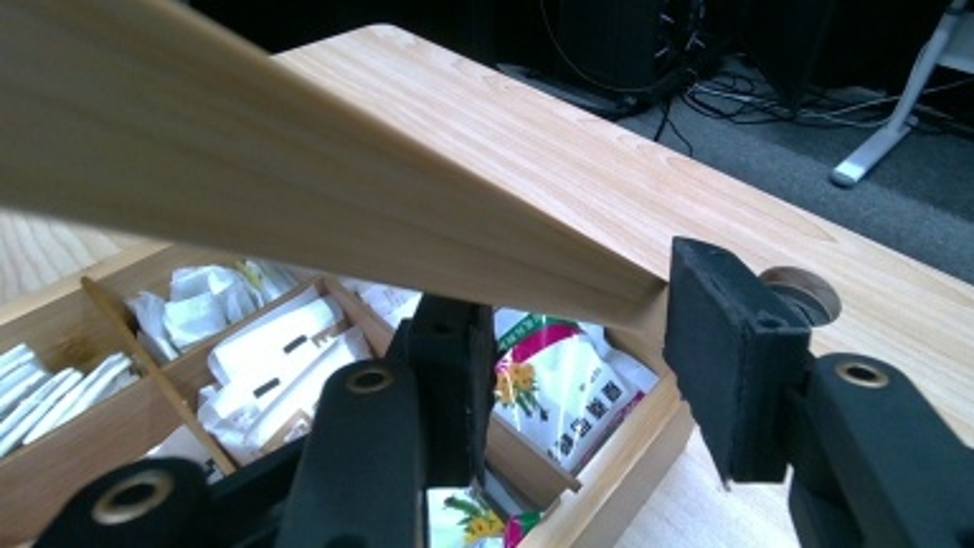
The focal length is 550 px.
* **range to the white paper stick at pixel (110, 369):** 21.6 cm
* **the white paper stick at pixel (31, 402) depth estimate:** 20.3 cm
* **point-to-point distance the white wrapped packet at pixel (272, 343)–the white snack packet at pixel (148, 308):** 6.8 cm
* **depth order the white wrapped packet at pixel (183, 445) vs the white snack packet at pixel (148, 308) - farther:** the white snack packet
